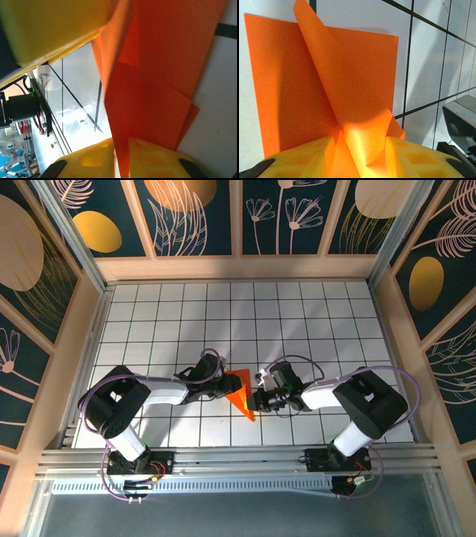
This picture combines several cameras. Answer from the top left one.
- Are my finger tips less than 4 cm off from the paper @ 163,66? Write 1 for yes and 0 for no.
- 0
